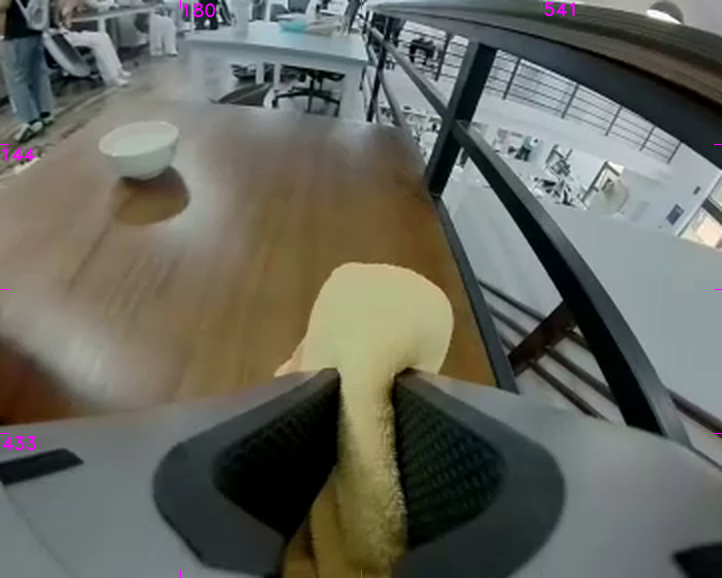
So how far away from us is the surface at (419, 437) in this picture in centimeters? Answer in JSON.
{"estimate_cm": 9.8}
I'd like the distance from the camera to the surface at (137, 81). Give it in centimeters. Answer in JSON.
{"estimate_cm": 233.5}
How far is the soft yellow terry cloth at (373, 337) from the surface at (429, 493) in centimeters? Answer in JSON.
{"estimate_cm": 5.6}
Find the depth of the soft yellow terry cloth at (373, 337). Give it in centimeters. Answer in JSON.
{"estimate_cm": 11.3}
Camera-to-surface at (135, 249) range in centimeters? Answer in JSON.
{"estimate_cm": 25.3}
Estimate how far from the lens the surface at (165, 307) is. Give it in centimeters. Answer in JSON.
{"estimate_cm": 22.8}
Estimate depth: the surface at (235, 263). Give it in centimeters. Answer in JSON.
{"estimate_cm": 27.0}
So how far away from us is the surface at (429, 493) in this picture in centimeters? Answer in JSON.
{"estimate_cm": 9.2}
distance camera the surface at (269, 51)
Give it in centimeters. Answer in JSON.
{"estimate_cm": 92.7}
